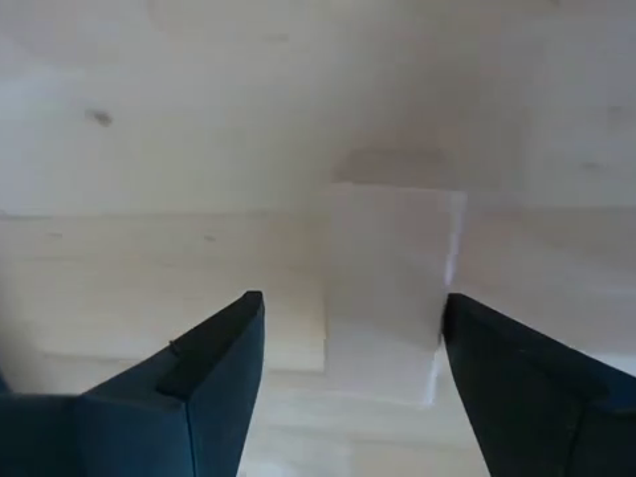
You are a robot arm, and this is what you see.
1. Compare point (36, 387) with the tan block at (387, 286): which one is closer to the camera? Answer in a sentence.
In this photo, of point (36, 387) and the tan block at (387, 286), the one closer to the camera is the tan block at (387, 286).
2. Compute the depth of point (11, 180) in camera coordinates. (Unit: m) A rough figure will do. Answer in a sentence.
Point (11, 180) sits 0.15 m from the camera.
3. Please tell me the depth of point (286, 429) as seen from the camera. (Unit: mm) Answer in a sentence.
Along the camera's viewing axis, point (286, 429) is 175 mm out.
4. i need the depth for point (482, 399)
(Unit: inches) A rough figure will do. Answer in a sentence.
The range from the camera to point (482, 399) is 3 in.
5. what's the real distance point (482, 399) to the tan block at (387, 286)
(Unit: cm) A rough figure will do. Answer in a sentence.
Between point (482, 399) and the tan block at (387, 286), the distance is 3 cm.
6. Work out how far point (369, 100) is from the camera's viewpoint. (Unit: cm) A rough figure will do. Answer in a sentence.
Point (369, 100) lies at roughly 12 cm from the camera.
